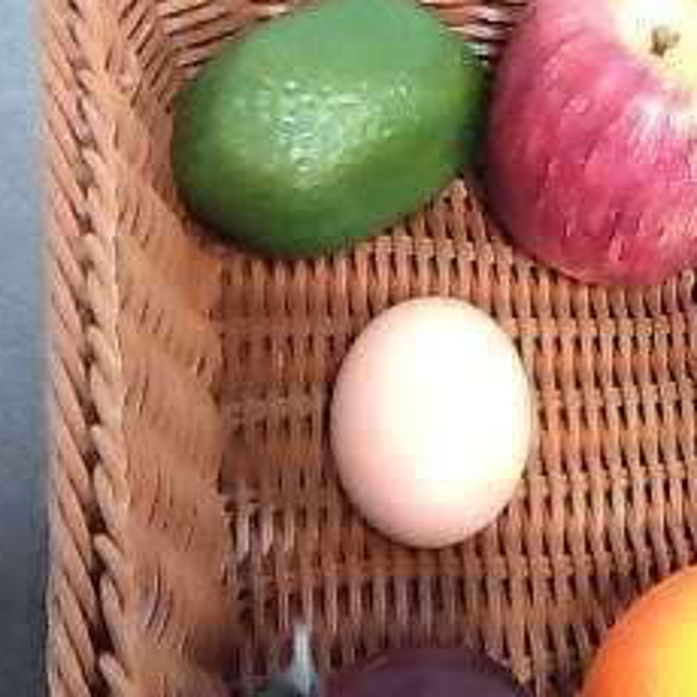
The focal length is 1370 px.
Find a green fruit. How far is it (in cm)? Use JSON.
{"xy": [325, 125], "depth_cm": 30.4}
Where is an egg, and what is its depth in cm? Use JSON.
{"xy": [434, 395], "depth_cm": 29.0}
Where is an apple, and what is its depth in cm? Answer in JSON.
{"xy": [637, 101], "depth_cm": 30.9}
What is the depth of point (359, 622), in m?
0.299
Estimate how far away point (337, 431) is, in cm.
29.7
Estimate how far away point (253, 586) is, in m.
0.296
